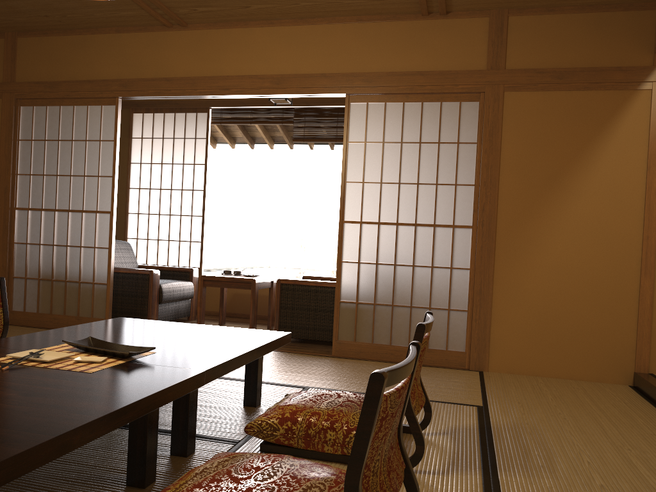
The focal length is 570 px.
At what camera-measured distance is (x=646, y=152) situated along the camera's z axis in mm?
3703

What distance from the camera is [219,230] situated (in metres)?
12.8

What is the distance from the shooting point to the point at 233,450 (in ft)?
7.21

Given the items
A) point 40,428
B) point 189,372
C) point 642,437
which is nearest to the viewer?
point 40,428

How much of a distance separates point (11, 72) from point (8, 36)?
1.00ft

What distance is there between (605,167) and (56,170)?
24.0ft

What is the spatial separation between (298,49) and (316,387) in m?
2.52

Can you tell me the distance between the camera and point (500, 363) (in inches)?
154

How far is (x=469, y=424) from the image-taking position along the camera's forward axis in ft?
8.83

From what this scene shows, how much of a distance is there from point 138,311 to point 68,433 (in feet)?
12.6

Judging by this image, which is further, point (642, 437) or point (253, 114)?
point (253, 114)

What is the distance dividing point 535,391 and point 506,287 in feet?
2.56

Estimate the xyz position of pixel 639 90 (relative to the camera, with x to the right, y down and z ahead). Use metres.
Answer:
(2.03, -1.09, 3.71)

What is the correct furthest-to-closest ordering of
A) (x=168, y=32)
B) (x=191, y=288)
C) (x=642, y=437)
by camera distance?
(x=191, y=288)
(x=168, y=32)
(x=642, y=437)

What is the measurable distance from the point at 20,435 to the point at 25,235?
7.91 meters

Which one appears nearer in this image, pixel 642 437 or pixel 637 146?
pixel 642 437

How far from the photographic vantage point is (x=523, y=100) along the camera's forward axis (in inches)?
153

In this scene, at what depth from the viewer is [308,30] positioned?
4238 mm

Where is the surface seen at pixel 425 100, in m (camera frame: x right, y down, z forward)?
(0.70, -1.12, 4.06)

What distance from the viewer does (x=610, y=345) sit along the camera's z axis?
148 inches

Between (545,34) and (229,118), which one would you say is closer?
(545,34)

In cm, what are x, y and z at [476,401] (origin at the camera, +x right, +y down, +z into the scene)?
(81, 79, 311)

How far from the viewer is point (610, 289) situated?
3.76 metres
